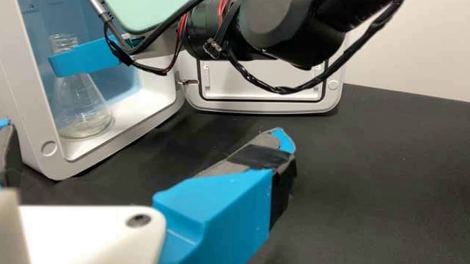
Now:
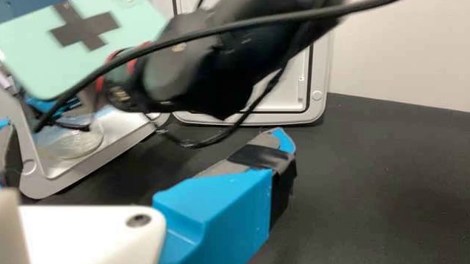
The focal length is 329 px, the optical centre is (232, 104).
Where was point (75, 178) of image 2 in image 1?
[93, 161]
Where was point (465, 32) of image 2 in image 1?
out of view
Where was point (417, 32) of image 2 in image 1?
[435, 23]
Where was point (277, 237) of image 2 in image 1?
[294, 222]
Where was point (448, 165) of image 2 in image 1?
[465, 156]
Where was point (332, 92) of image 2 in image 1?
[346, 82]
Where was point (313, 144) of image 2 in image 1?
[328, 133]
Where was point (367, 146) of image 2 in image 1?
[382, 137]
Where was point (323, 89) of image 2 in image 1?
[340, 79]
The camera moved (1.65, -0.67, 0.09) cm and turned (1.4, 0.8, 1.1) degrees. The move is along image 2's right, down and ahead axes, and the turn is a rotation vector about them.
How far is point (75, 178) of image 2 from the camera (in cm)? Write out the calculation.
Match in image 1: (93, 161)
Lens distortion: small
Corrected for the turn = (93, 161) rotated by (-1.4, -0.8, -1.1) degrees = (88, 172)
Disparity in x = 88 - 75 = 13 px
Pixels from centre = 88 - 232 = -144 px
Depth = (focal length * move right - pixels from centre * move ahead) / disparity = (329 * 1.65 - (-144) * 0.09) / 13 = (542.85 - (-12.96)) / 13 = 555.81 / 13 = 42.8 cm
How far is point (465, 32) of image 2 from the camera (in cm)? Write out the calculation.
Match in image 1: out of view, so can't triangulate
Depth ~ 55.0 cm
